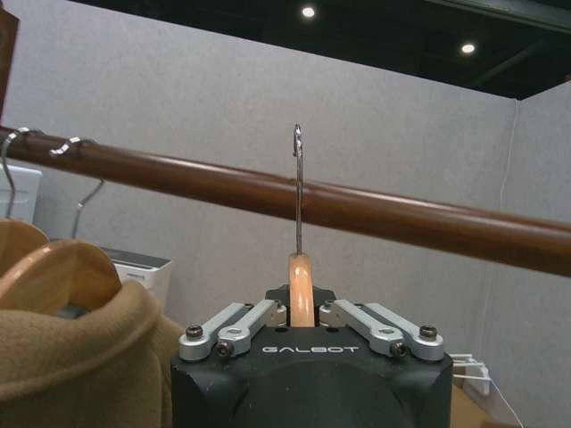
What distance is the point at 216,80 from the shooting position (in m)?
0.826

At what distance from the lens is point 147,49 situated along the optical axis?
0.817 meters

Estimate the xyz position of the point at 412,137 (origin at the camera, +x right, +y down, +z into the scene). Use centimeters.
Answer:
(35.6, -17.7, 85.8)

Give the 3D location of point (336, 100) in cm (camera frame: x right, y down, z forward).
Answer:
(14.3, -27.5, 84.1)

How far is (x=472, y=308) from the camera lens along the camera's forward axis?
87.1cm

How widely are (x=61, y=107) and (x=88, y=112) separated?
0.237 ft

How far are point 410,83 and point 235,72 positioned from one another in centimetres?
48.4

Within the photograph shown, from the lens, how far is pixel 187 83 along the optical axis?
32.42 inches

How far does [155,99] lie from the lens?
0.819 metres

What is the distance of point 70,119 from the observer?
0.807m

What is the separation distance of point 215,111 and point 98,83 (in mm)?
315

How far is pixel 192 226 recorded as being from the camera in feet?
2.710

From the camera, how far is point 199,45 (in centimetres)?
82.7

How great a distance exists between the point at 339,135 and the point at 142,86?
54.2 centimetres

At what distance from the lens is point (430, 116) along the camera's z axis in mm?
861

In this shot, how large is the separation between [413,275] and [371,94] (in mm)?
511

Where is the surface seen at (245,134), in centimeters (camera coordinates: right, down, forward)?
(-10.3, -18.1, 83.3)

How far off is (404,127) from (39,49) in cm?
98.9
